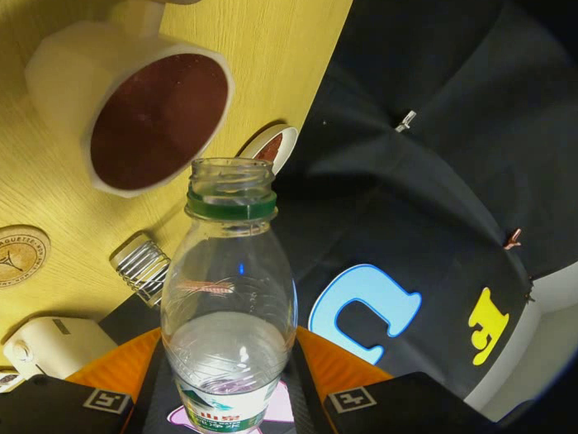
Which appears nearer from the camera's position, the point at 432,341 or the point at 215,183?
the point at 215,183

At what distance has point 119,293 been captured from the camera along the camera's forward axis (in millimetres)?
475

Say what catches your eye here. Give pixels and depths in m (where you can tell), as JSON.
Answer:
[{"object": "small white dish", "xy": [273, 145]}, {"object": "white cup", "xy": [129, 107]}, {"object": "clear plastic bottle", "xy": [229, 298]}, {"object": "small clear glass jar", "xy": [141, 266]}, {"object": "round wooden coaster", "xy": [8, 257], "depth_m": 0.160}]

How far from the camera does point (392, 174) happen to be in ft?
3.07

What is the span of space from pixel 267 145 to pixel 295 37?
251 millimetres

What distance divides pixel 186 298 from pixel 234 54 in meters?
0.30

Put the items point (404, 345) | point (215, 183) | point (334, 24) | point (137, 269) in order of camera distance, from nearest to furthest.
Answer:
1. point (215, 183)
2. point (137, 269)
3. point (334, 24)
4. point (404, 345)

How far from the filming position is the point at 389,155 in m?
0.93

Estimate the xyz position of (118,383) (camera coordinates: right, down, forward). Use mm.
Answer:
(-59, 74, 68)

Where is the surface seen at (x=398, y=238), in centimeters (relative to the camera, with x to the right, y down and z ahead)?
(35.3, 7.6, 81.5)

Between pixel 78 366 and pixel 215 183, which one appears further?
pixel 78 366

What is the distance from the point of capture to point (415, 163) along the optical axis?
0.93 m

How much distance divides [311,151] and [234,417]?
2.840 feet

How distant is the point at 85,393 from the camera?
0.05 metres

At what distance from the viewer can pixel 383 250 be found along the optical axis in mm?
780

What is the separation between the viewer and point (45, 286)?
246 mm

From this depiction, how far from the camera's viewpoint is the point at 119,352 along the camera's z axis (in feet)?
0.30

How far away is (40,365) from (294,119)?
70.7 cm
